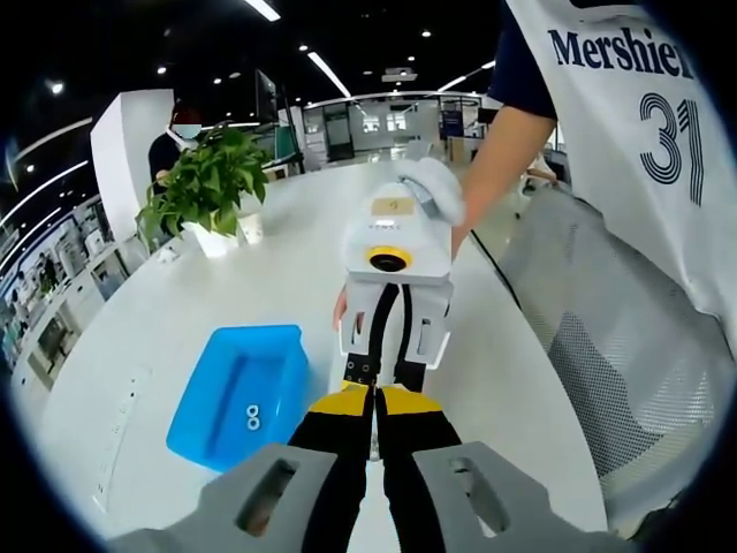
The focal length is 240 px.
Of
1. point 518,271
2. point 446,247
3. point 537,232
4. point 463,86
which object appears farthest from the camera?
point 463,86

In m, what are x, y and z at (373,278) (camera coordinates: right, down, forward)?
(0.001, 0.001, 0.187)

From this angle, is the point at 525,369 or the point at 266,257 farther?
the point at 266,257

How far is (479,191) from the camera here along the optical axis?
23.2 cm

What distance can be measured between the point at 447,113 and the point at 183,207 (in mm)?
5880

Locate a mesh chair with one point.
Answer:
(599, 381)

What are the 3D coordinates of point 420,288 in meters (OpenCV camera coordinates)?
(0.038, 0.009, 0.188)

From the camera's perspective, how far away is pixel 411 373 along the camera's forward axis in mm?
165

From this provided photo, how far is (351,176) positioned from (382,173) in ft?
0.544

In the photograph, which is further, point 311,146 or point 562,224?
point 311,146

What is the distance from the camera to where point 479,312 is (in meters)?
0.301

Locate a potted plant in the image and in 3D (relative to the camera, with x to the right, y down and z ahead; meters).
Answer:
(207, 186), at (-0.341, -0.189, 0.394)

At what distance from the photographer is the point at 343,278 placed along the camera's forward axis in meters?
0.408

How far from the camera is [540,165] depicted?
1.664 metres

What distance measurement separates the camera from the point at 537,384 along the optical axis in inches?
7.73

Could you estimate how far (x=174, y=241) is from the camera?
82.7cm

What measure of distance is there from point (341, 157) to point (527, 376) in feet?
18.769

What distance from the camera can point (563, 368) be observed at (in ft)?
0.691

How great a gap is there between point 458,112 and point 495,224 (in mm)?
3954
